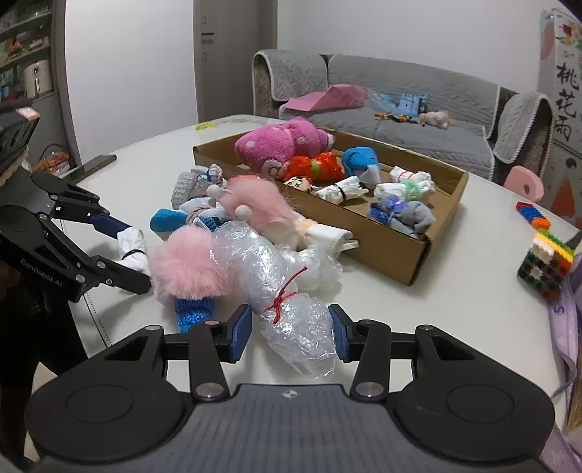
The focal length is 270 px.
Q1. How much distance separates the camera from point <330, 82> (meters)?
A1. 1.624 meters

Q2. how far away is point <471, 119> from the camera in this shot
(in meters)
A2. 1.166 meters

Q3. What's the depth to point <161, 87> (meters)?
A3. 1.307 meters

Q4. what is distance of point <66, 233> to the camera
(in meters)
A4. 0.274 meters

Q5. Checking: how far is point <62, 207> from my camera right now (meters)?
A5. 0.177 meters

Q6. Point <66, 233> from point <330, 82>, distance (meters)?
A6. 1.858 meters

